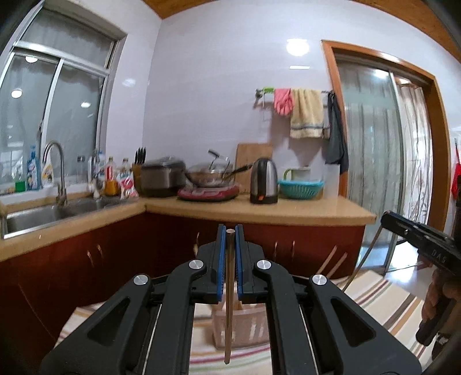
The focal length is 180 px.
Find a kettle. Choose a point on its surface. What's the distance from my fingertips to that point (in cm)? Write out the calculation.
Where the fingertips would meet: at (230, 232), depth ≈ 13.1 cm
Kettle: at (264, 185), depth ≈ 84.7 cm
Ahead = object depth − fingertip depth = 84.7 − 13.1 = 71.6 cm
Right of the fingertips ≈ 16.3 cm
Down from the fingertips ≈ -3.9 cm
Straight-line distance = √(ahead² + right² + down²) = √(71.6² + 16.3² + (-3.9)²) = 73.5 cm
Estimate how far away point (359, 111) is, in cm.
120.0
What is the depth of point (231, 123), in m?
1.282
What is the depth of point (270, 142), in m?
1.218
